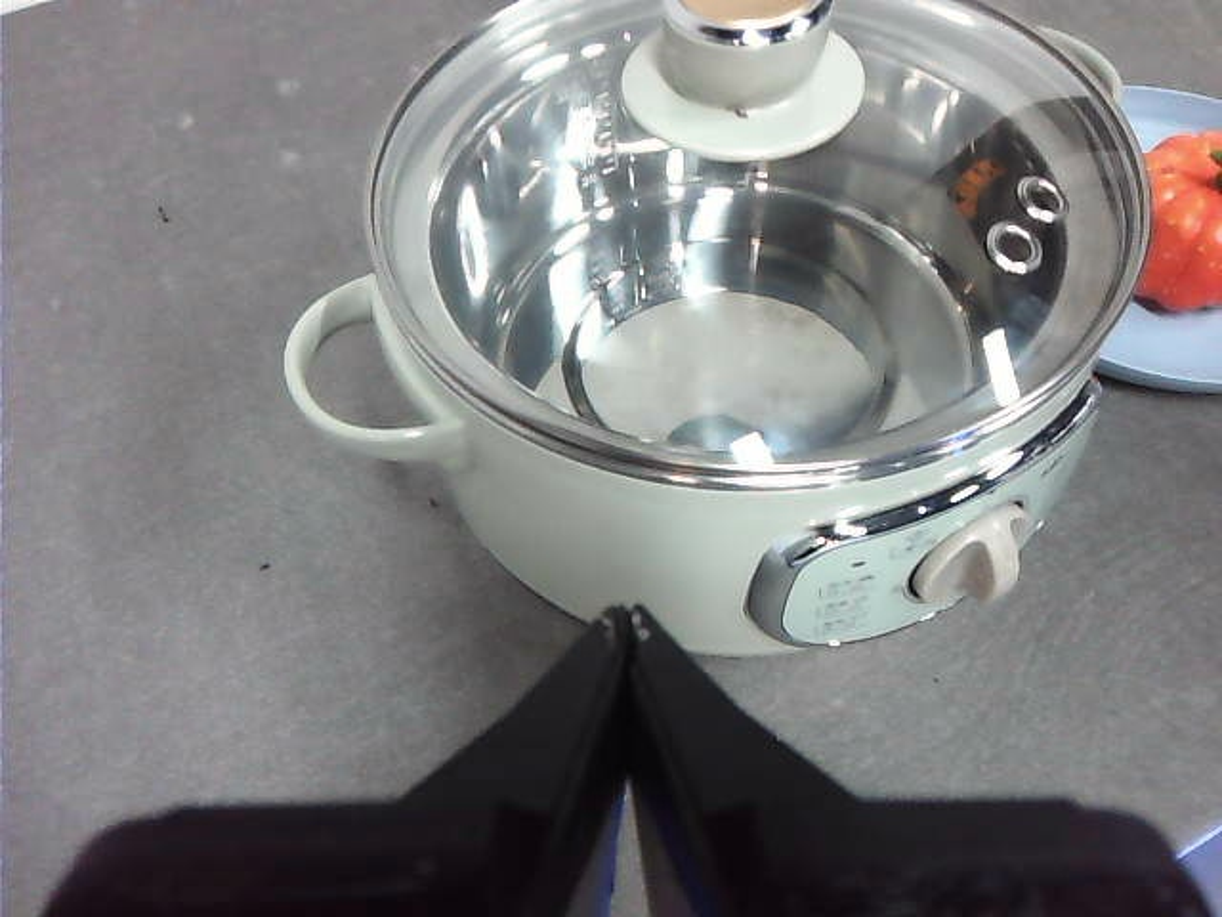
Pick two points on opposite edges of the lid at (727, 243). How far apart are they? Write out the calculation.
Actual span ≈ 23.2 cm
Opposite edges: (373, 243), (1146, 243)
Span in pixels = 1146 - 373 = 773 px
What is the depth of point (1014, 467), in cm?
23.6
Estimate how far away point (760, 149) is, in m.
0.231
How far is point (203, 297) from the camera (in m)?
0.457
